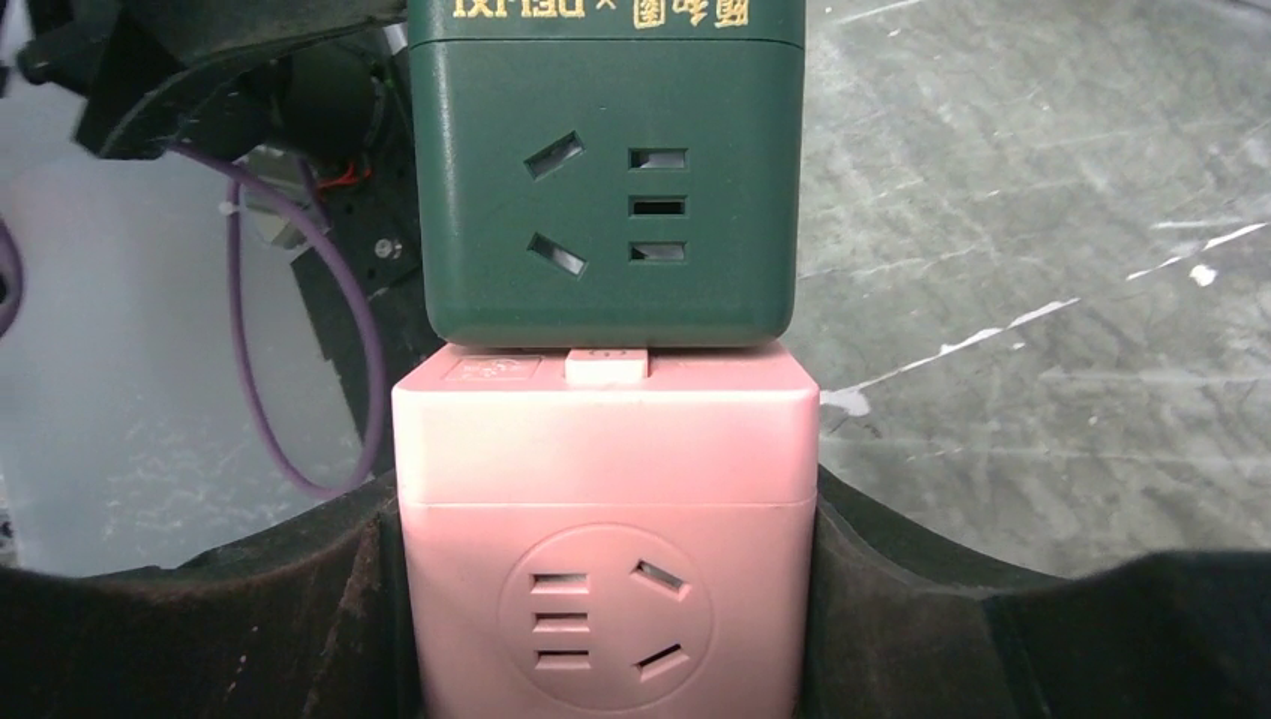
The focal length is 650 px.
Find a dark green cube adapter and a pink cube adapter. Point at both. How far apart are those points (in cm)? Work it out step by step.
Dark green cube adapter: at (607, 180), depth ≈ 8.9 cm
Pink cube adapter: at (607, 451), depth ≈ 8.6 cm
Gap across the image ≈ 3.7 cm
Depth gap = 8.9 − 8.6 = 0.3 cm
Total distance = √(gap across the image² + depth gap²) = √(3.7² + 0.3²) = 3.7 cm
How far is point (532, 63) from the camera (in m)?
0.086
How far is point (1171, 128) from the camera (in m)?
0.225
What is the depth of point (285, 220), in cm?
38.0
